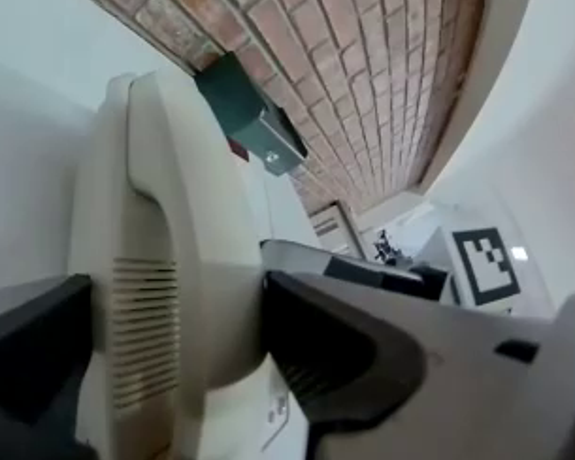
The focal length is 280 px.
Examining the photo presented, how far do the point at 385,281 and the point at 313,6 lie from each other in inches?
17.19

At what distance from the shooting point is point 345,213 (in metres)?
1.89

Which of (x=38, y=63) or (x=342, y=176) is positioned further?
(x=342, y=176)

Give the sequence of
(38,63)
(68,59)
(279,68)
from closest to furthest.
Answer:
(38,63)
(68,59)
(279,68)

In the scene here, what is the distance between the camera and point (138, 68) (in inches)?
10.28

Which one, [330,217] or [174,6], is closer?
[174,6]

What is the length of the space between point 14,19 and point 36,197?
156mm

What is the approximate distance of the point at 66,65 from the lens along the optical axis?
16.0 cm

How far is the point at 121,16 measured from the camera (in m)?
0.24

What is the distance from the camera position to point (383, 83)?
29.97 inches

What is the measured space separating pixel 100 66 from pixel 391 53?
2.235 feet

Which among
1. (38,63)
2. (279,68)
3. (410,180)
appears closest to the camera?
(38,63)

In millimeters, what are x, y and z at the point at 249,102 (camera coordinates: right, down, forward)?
(-46, -176, 375)

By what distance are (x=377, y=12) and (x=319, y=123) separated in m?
0.36

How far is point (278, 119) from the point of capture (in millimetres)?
523

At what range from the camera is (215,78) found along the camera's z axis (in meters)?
0.40

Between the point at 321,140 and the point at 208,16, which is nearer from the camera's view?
the point at 208,16

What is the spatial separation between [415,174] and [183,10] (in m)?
2.44

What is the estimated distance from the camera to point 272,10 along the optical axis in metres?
0.36

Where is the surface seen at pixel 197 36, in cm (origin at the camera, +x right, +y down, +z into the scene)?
(-11.8, -28.2, 33.9)

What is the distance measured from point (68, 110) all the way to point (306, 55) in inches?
18.67

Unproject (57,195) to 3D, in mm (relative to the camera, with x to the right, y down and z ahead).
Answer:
(-145, -14, 144)

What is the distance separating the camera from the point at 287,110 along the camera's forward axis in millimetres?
657
